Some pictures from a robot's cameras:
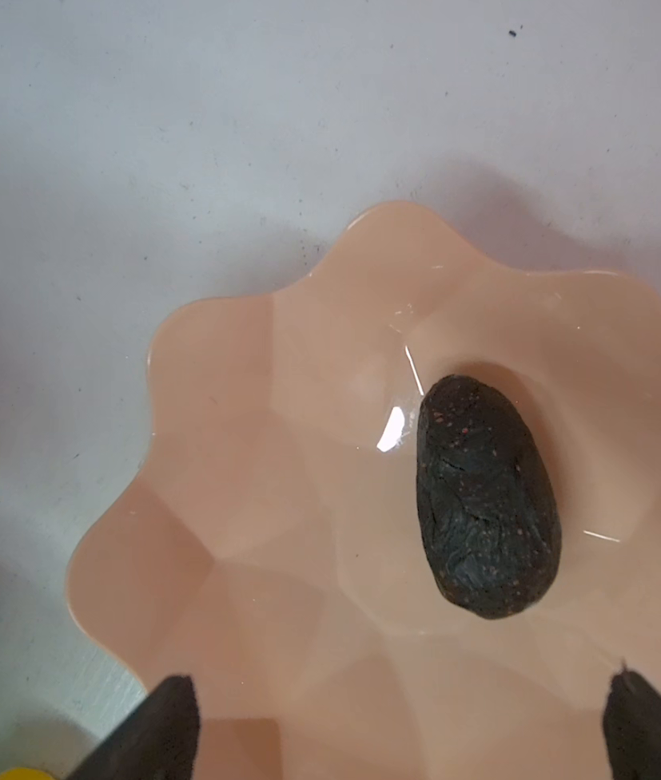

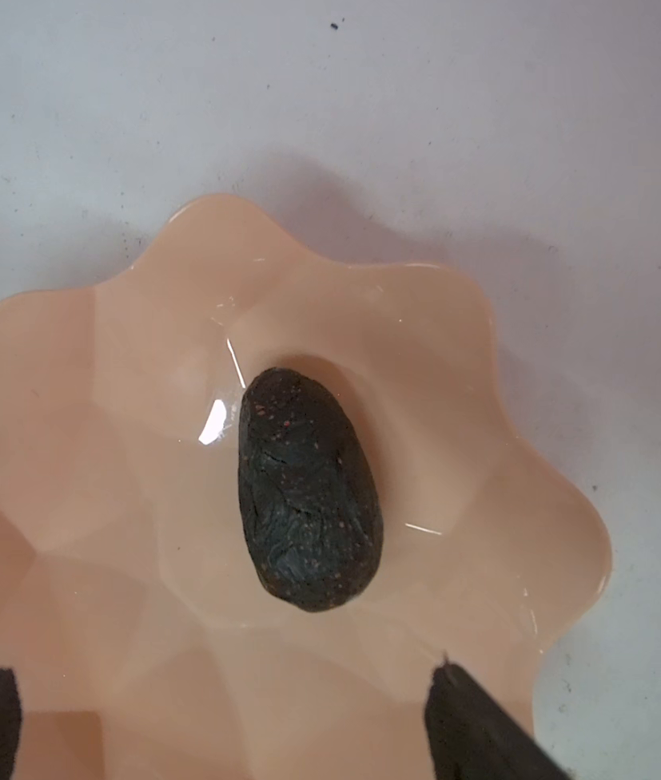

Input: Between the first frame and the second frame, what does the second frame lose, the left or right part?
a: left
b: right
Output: a
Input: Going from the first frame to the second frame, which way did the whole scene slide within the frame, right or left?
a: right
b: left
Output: b
